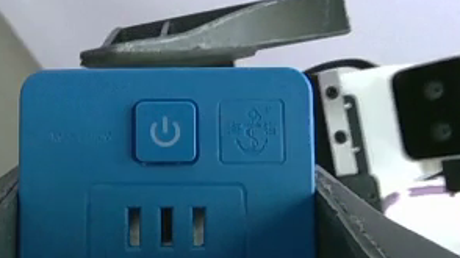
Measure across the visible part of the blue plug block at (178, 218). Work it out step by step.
True size ≈ 5.7 cm
Endpoints: (19, 218), (313, 218)
Size in pixels = 313 - 19 = 294 px
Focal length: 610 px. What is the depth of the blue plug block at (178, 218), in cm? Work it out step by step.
Distance from the camera = focal length · true size / size in pixels = 610 · 5.7 / 294 = 11.8 cm
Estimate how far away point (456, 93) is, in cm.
25.1
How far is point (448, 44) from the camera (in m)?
0.730
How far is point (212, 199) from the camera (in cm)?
11.8
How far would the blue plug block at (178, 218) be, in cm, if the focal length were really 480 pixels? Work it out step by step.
Distance from the camera = focal length · true size / size in pixels = 480 · 5.7 / 294 = 9.3 cm
